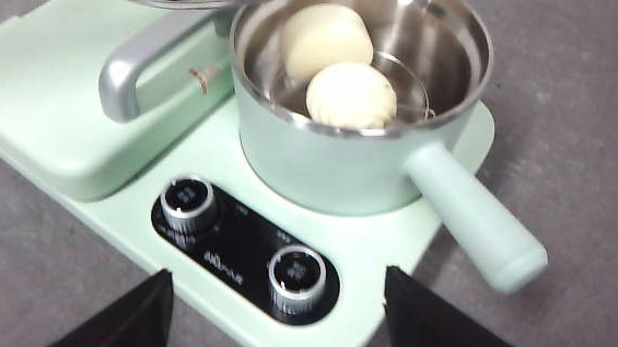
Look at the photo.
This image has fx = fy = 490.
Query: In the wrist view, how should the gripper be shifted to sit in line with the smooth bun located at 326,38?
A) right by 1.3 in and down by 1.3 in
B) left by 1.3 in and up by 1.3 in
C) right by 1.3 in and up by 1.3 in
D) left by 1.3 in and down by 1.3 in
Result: C) right by 1.3 in and up by 1.3 in
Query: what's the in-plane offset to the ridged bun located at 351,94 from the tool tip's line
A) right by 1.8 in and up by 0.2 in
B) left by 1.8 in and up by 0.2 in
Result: A) right by 1.8 in and up by 0.2 in
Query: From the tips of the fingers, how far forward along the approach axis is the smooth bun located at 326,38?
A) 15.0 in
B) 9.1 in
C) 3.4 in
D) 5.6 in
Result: B) 9.1 in
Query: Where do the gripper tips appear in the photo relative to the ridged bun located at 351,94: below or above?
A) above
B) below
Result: B) below
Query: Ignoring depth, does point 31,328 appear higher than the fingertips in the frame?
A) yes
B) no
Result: B) no
